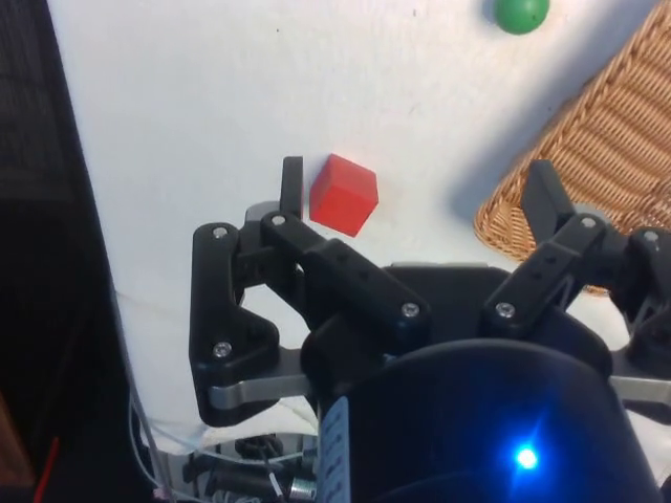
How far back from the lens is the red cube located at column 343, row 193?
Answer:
58.2 cm
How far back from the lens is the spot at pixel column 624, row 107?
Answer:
56.9 cm
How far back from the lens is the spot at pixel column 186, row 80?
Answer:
56.2 cm
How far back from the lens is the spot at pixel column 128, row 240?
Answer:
68.2 cm
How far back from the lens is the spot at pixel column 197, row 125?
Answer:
59.1 cm
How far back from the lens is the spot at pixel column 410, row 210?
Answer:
65.9 cm
